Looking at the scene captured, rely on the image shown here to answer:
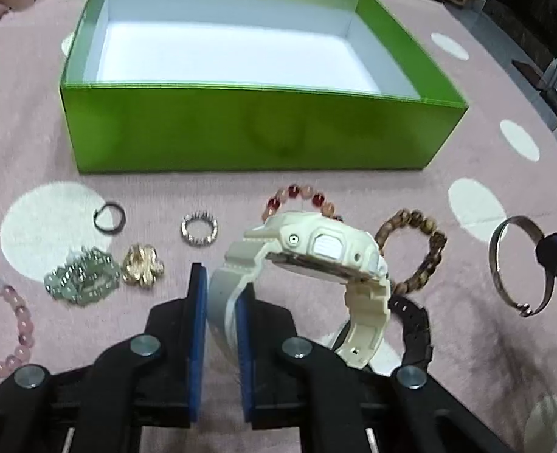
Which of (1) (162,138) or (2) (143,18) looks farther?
(2) (143,18)

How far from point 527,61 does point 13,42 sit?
109.92 inches

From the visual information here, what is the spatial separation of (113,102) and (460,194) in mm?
284

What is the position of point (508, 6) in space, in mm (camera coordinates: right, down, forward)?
(1913, -1600, 2163)

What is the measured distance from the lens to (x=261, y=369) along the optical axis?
7.6 centimetres

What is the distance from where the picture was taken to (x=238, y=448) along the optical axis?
16.2cm

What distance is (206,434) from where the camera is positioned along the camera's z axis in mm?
162

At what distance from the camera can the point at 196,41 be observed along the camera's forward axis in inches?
12.66

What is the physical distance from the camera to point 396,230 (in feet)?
0.86

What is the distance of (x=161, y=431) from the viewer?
15.6 cm

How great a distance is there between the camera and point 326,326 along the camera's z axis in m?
0.21

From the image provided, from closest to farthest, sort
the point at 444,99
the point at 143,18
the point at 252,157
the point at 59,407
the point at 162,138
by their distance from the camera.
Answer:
the point at 59,407 → the point at 162,138 → the point at 252,157 → the point at 444,99 → the point at 143,18

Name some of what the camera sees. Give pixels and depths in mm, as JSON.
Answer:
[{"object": "cream watch", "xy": [310, 255], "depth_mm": 107}, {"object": "green box", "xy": [261, 121], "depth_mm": 213}]

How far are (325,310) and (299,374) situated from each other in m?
0.14

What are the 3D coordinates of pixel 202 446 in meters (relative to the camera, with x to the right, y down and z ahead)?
(-0.032, 0.109, 0.158)

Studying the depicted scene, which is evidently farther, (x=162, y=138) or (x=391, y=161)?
(x=391, y=161)

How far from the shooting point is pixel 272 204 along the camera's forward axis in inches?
9.53

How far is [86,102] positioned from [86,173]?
0.06m
